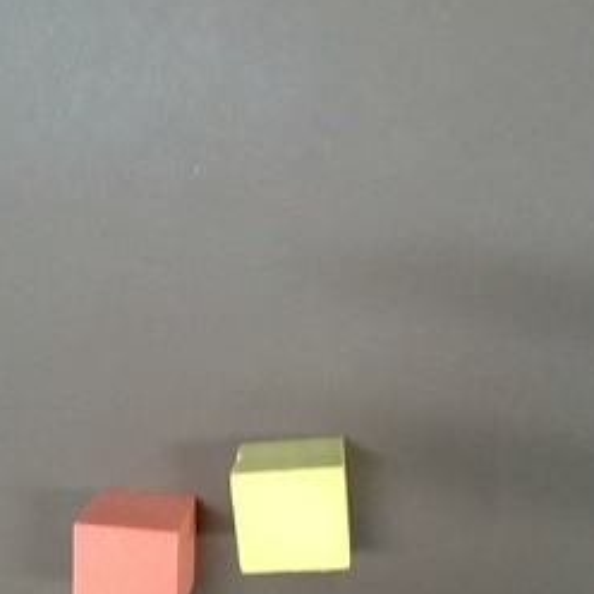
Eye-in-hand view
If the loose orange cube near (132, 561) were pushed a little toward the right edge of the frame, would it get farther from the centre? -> no
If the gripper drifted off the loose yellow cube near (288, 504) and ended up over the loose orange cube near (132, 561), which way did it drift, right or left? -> left
